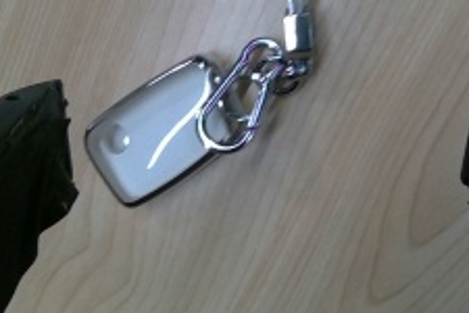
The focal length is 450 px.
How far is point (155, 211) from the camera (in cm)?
19.9
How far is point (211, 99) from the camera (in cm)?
17.1
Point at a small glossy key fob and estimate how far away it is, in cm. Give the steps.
Location: (144, 149)
Edge pixels: (138, 88), (190, 171)
Apparent size = √((190 − 138)² + (171 − 88)²) = 98 px
Physical size ≈ 3.9 cm
Distance = focal length × physical size ÷ apparent size = 450 × 3.9 ÷ 98 = 17.9 cm
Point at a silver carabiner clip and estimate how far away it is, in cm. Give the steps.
Location: (259, 67)
Edge pixels: (211, 147), (278, 46)
Apparent size = √((278 − 211)² + (147 − 46)²) = 121 px
Physical size ≈ 4.5 cm
Distance = focal length × physical size ÷ apparent size = 450 × 4.5 ÷ 121 = 16.7 cm
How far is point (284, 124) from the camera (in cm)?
17.6
